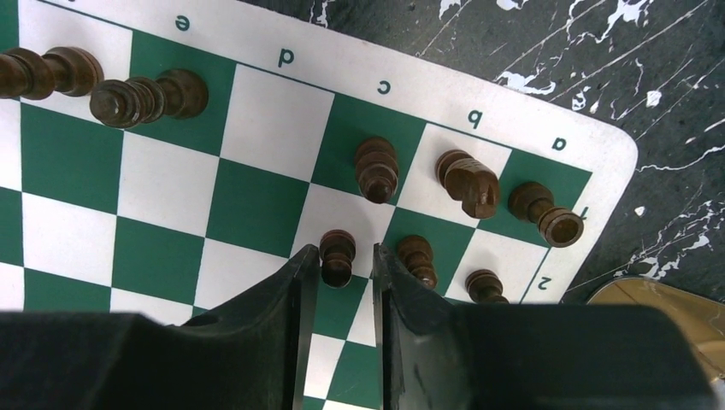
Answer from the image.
Prompt: From this vantage point, how far off is pixel <259, 193>?
Response: 0.152 metres

Prompt: Please report the distance between the lens and the pawn near <337, 252>.
Response: 0.149 metres

Prompt: Pixel <703, 139> — depth?
Response: 0.152 metres

Prompt: Pixel <356, 190> is how far from the camera?
Response: 0.154 metres

Prompt: What's the depth of pixel <453, 52> in this frame?
Response: 0.137 metres

Prompt: What depth does the camera see pixel <44, 138> at?
Response: 0.141 metres

